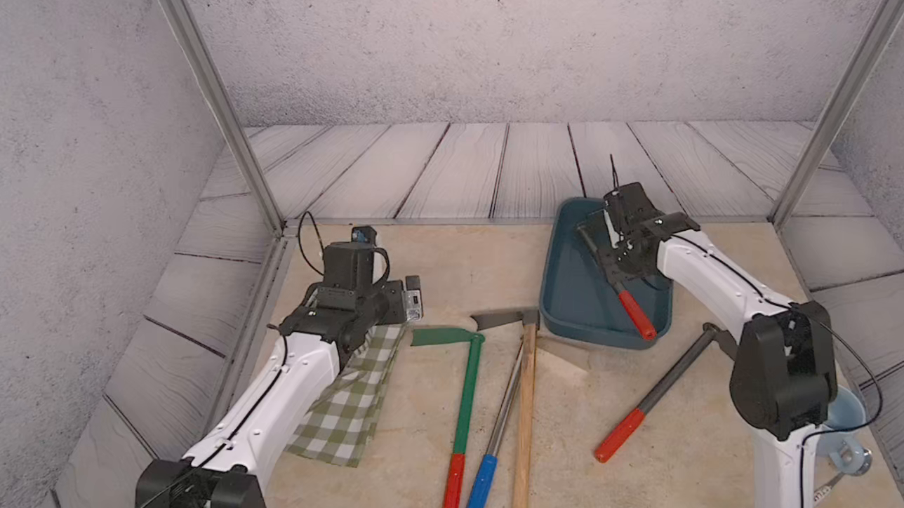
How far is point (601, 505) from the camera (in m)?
0.836
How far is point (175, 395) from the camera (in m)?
0.892
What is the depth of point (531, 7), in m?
0.905
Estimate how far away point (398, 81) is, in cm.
101.4
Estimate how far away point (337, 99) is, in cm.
103.8
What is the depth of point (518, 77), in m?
1.002
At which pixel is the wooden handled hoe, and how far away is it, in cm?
(491, 316), 103.9 cm
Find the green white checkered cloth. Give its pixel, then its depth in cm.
(342, 429), 90.7 cm
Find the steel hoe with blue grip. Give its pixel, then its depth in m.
(483, 476), 0.851 m
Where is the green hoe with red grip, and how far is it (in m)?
(455, 480), 0.836 m
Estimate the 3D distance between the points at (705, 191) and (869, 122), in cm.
33.5
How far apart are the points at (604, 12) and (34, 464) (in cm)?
103.0
